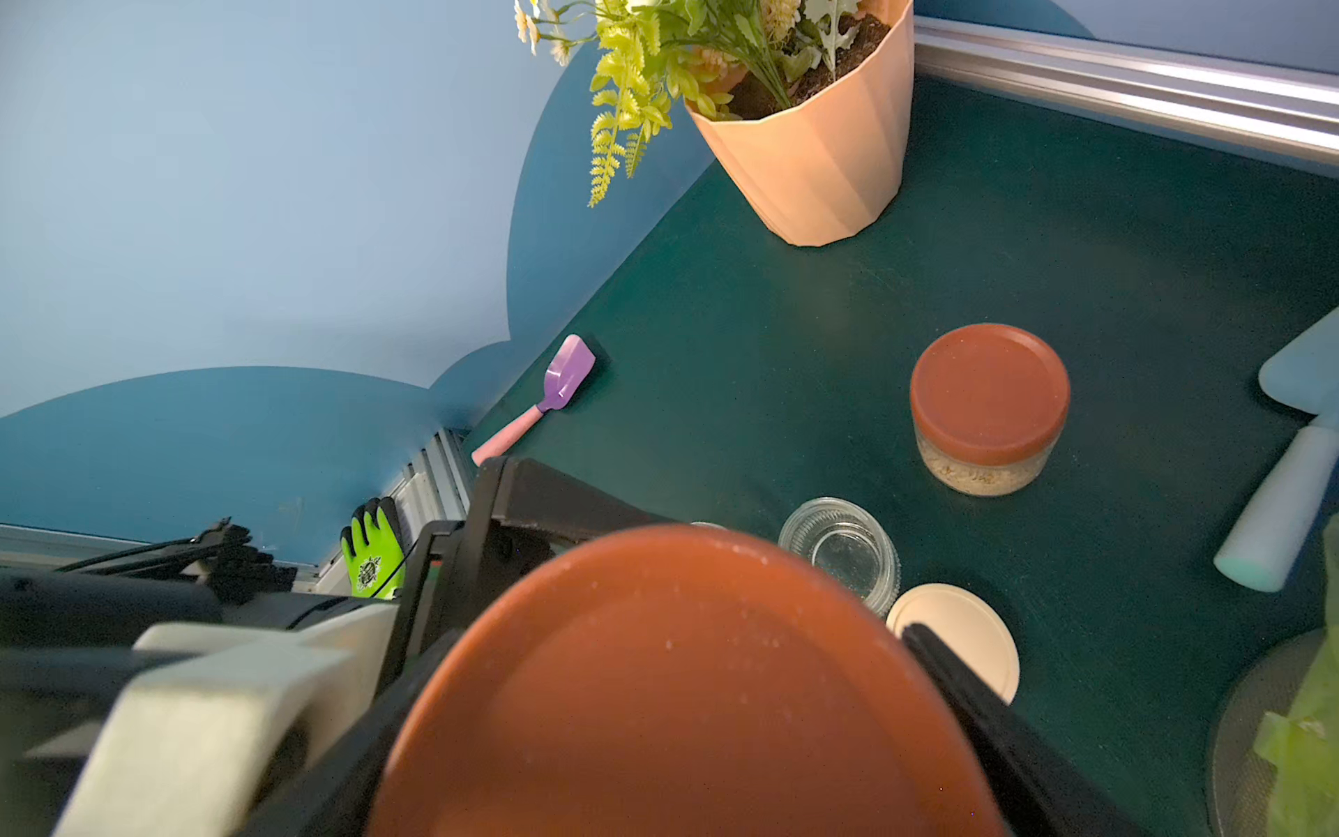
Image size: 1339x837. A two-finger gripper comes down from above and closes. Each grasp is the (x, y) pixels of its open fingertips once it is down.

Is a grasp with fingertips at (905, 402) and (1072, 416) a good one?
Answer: Yes

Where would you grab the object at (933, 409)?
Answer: [[906, 399], [1073, 415]]

